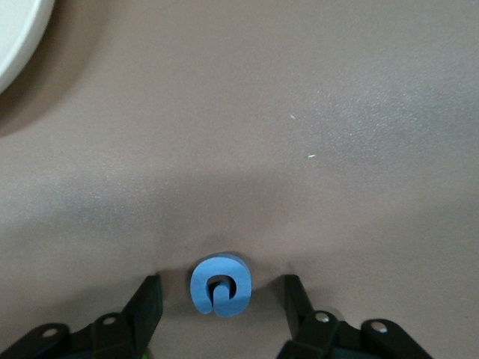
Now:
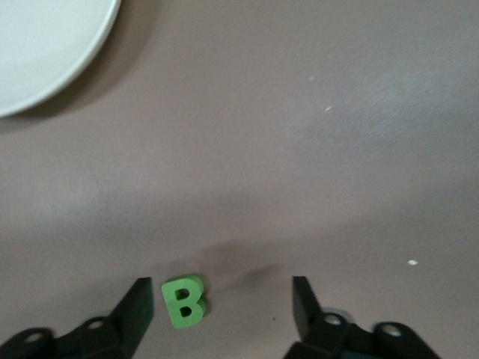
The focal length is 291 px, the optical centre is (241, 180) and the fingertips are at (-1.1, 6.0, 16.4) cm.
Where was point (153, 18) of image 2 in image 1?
[102, 21]
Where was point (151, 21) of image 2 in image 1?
[99, 24]
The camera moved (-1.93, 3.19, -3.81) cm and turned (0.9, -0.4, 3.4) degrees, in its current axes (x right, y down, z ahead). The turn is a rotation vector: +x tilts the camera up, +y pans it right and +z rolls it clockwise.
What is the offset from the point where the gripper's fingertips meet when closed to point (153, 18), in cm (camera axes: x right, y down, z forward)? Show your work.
In image 1: (102, 21)
Lens distortion: small
With the camera's turn undone = (102, 21) rotated by (-0.9, 0.4, -3.4) degrees = (97, 36)
Shift in x = 97 − 153 = -56 px
Pixels from centre = 97 − 241 = -144 px
Depth = (focal length × move right − pixels from centre × move ahead) ÷ shift = (291 × (-1.93) − (-144) × (-3.81)) ÷ (-56) = (-561.63 − 548.64) ÷ (-56) = -1110.27 ÷ (-56) = 19.8 cm
Right of the camera ≈ -6.0 cm
Down from the camera ≈ -11.2 cm
Offset = (right, down, depth) − fingertips = (-6.0, -11.2, 19.8) − (-1.1, 6.0, 16.4) = (-4.9, -17.2, 3.4) cm
Would closing now pinch that exact spot? no
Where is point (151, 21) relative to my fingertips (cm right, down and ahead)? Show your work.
In image 1: (99, 24)
Lens distortion: small
With the camera's turn undone = (99, 24) rotated by (-0.9, 0.4, -3.4) degrees = (94, 39)
Shift in x = 94 − 151 = -57 px
Pixels from centre = 94 − 241 = -147 px
Depth = (focal length × move right − pixels from centre × move ahead) ÷ shift = (291 × (-1.93) − (-147) × (-3.81)) ÷ (-57) = (-561.63 − 560.07) ÷ (-57) = -1121.7 ÷ (-57) = 19.7 cm
Right of the camera ≈ -6.1 cm
Down from the camera ≈ -11.0 cm
Offset = (right, down, depth) − fingertips = (-6.1, -11.0, 19.7) − (-1.1, 6.0, 16.4) = (-5.0, -17.0, 3.3) cm
Would closing now pinch that exact spot? no
